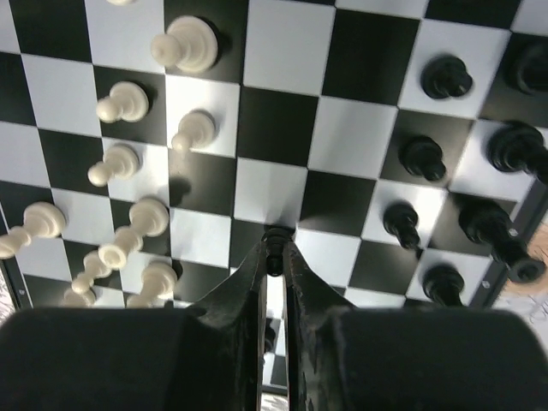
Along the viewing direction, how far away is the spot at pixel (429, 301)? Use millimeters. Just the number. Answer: 177
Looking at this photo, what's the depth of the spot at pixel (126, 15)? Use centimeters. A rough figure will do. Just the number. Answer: 13
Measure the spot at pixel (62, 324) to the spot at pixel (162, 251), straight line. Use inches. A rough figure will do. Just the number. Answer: 6
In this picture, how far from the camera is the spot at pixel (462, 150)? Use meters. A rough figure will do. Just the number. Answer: 0.14
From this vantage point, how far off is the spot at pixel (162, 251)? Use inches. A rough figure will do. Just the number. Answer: 7
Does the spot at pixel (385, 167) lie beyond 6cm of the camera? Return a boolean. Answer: True
